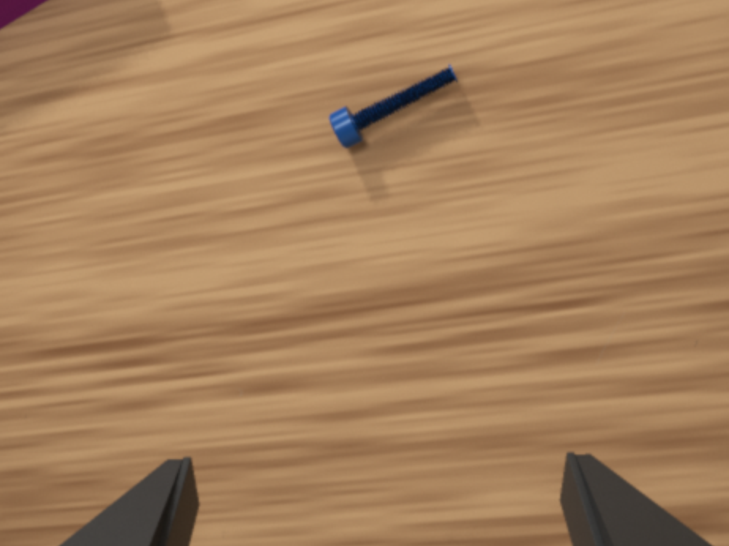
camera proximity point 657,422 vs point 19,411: Point 657,422.
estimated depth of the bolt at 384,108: 31 cm.
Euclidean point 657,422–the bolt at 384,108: 16 cm.
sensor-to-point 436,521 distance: 30 cm.
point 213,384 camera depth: 33 cm.
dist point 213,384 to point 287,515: 6 cm.
